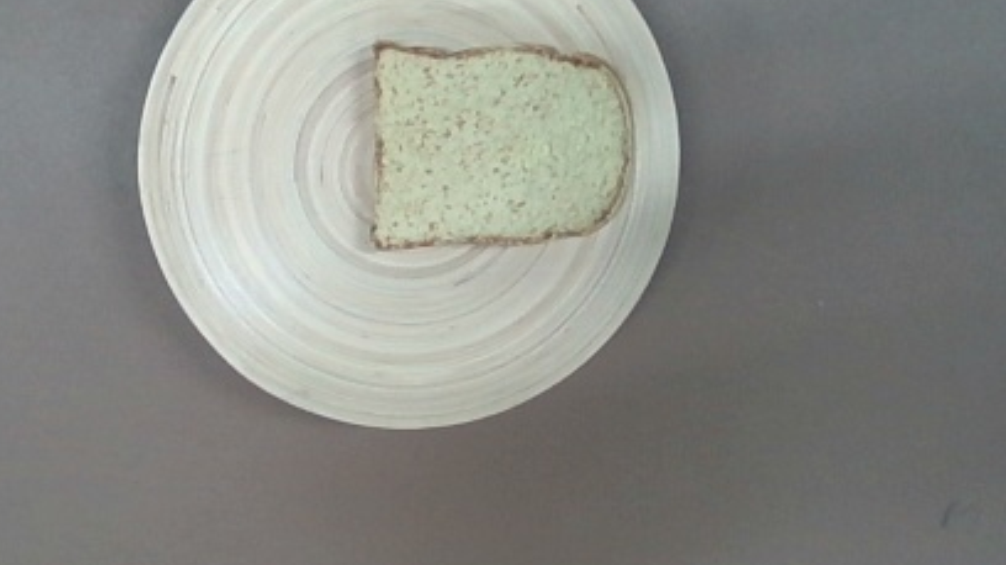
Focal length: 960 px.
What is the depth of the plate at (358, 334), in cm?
54.0
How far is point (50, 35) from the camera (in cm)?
54.7
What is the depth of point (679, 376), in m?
0.607
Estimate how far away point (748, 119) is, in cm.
57.5
